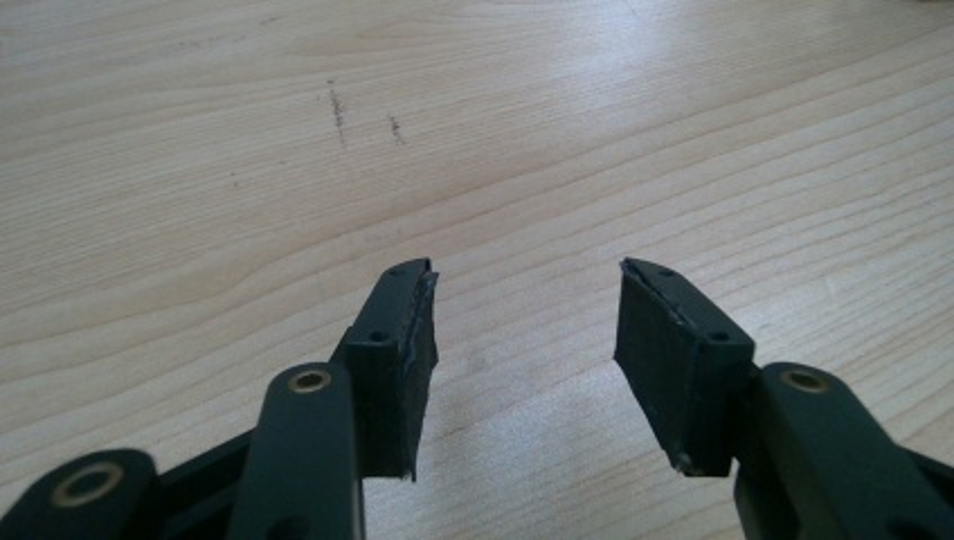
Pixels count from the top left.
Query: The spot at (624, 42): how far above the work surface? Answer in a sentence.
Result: It's 0.0 centimetres up.
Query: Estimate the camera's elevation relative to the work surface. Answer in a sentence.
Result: The camera is at 13.9 centimetres.
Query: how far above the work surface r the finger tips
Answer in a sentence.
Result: I'd estimate 3.6 centimetres.
